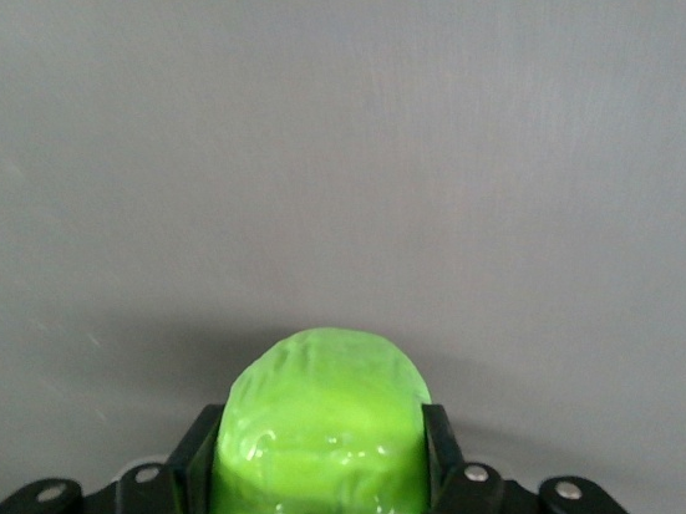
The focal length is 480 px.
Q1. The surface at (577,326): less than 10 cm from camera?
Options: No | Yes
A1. No

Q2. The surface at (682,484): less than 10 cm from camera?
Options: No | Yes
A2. No

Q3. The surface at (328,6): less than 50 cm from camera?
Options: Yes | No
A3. Yes

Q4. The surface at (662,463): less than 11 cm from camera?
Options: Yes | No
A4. No

